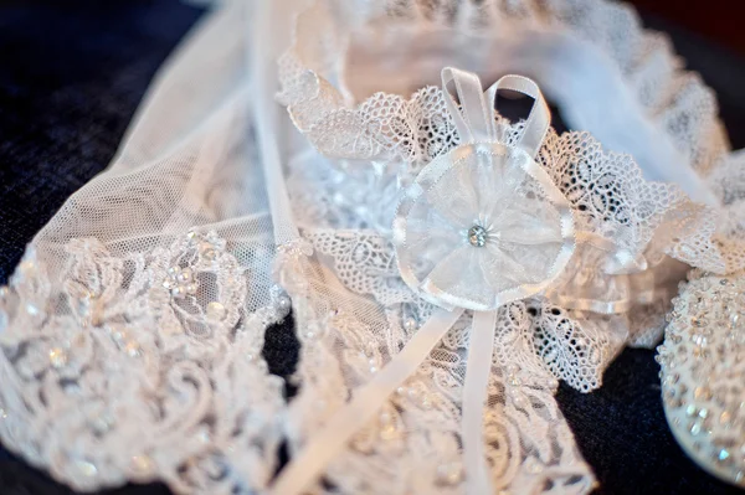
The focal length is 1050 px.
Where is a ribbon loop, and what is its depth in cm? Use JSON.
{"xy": [484, 108], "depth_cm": 23.8}
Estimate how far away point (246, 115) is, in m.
0.290
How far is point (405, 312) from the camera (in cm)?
24.6
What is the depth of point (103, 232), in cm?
24.0
